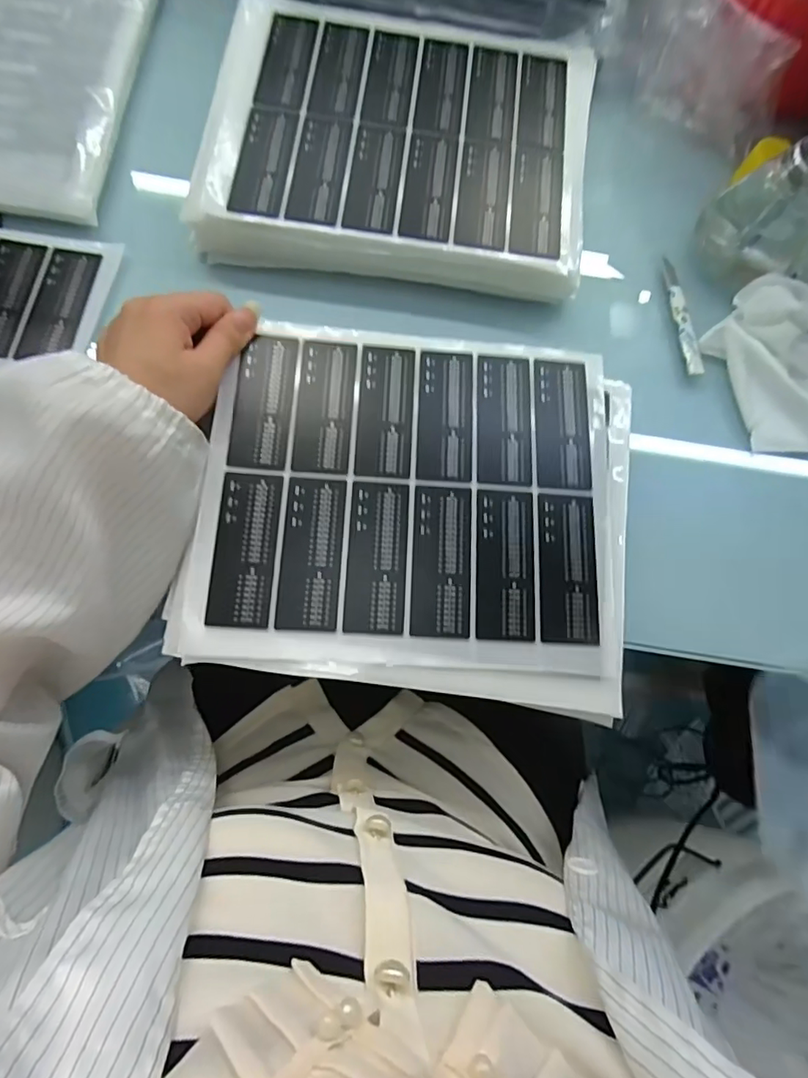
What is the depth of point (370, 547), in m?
0.32
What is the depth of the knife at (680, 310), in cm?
40.7
